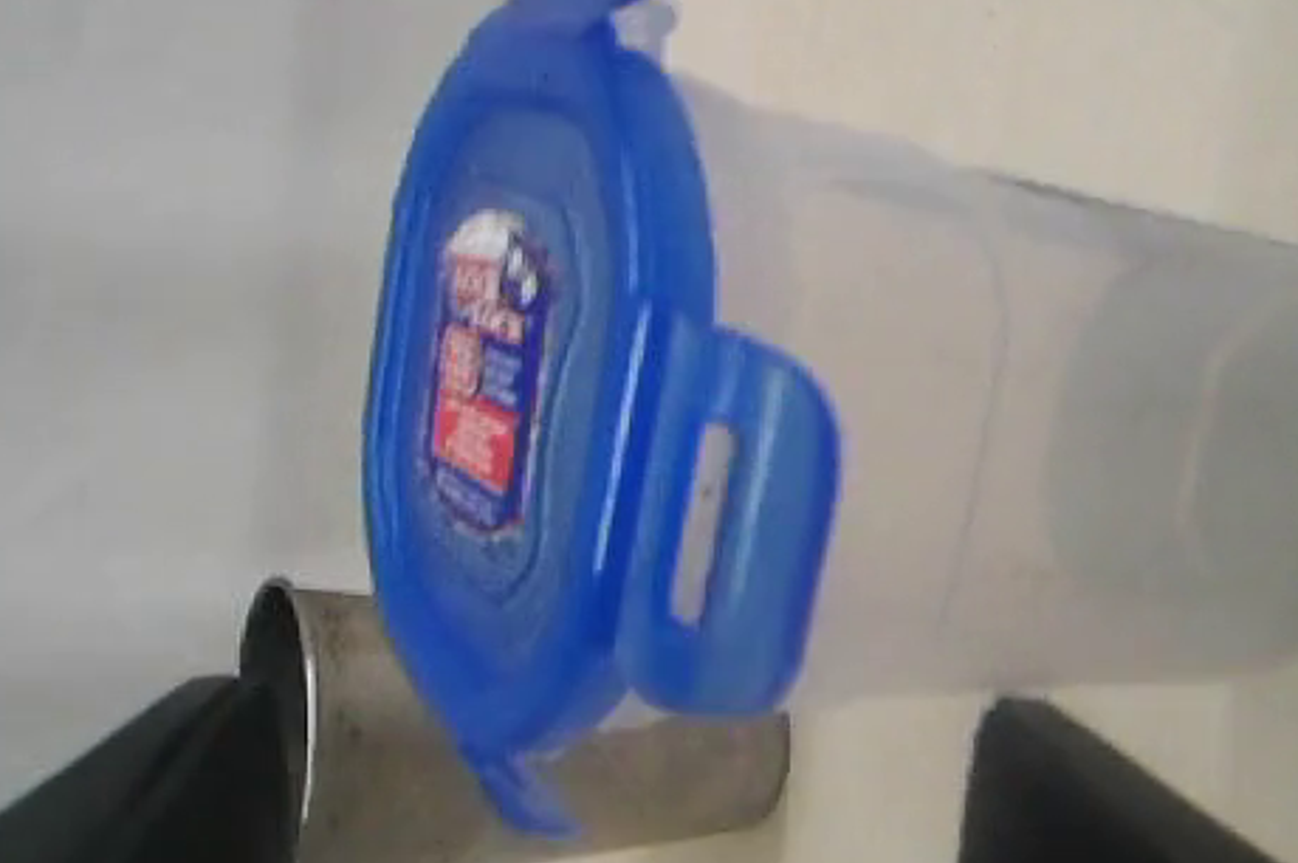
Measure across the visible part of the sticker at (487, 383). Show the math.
Physical size ≈ 3.6 cm
Opposite edges: (477, 528), (500, 213)
Size in pixels = sqrt((500 - 477)^2 + (528 - 213)^2) = 316 px
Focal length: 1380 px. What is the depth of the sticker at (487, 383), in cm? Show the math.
Depth = focal length * physical size / size in pixels = 1380 * 3.6 / 316 = 15.7 cm
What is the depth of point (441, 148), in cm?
17.5
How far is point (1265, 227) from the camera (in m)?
0.274
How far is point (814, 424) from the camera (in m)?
0.127
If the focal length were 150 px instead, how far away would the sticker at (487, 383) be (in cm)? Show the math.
Depth = focal length * physical size / size in pixels = 150 * 3.6 / 316 = 1.7 cm
